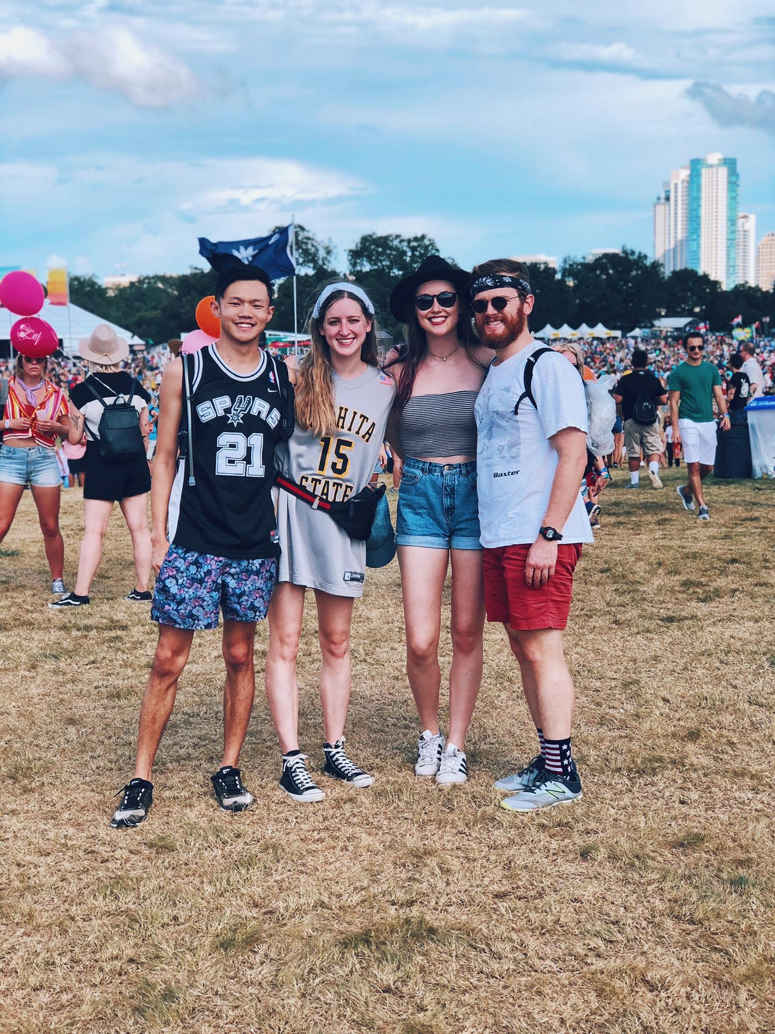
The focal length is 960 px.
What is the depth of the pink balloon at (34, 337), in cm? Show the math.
Endpoints: (9, 337), (57, 337)
True size ≈ 33.8 cm
Apparent size = 57 - 9 = 48 px
Depth = focal length * true size / apparent size = 960 * 33.8 / 48 = 676.0 cm
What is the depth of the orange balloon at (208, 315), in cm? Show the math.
Endpoints: (205, 296), (214, 339)
True size ≈ 24.8 cm
Apparent size = sqrt((214 - 205)^2 + (339 - 296)^2) = 44 px
Depth = focal length * true size / apparent size = 960 * 24.8 / 44 = 541.1 cm
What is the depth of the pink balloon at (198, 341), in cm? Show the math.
Endpoints: (181, 353), (213, 337)
True size ≈ 19.3 cm
Apparent size = sqrt((213 - 181)^2 + (353 - 337)^2) = 36 px
Depth = focal length * true size / apparent size = 960 * 19.3 / 36 = 514.7 cm
